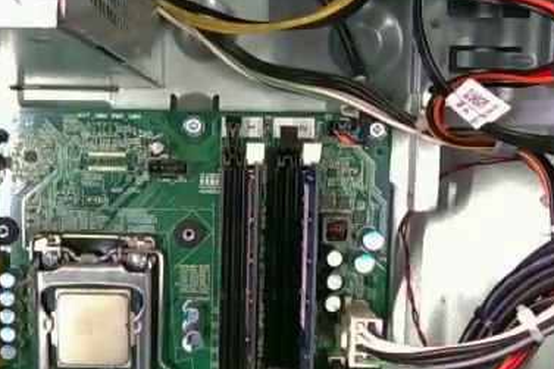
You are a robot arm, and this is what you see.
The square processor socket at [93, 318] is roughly 31 mm across.
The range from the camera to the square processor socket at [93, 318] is 234 mm.
